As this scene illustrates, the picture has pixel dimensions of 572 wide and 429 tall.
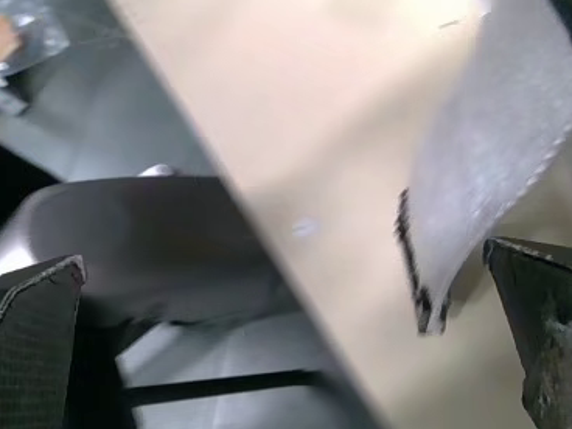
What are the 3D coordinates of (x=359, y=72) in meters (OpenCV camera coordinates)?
(0.018, -0.035, 0.151)

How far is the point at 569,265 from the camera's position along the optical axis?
78mm

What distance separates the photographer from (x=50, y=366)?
0.086 meters

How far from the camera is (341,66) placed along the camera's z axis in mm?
154

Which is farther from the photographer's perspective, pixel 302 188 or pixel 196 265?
pixel 196 265

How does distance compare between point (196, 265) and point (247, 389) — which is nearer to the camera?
point (196, 265)

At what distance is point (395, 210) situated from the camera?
133 mm

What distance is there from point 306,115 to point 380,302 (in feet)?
0.172

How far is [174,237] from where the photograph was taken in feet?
1.186

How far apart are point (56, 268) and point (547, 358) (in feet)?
0.240

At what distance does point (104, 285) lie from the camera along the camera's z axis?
0.323m

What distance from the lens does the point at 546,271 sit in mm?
83

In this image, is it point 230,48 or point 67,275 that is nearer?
point 67,275

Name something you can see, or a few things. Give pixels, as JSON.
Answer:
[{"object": "white strap", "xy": [476, 195]}]

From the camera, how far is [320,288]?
136 millimetres

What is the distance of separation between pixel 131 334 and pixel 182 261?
0.173 ft

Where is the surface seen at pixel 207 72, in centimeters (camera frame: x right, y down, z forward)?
(-2.3, -4.2, 17.8)
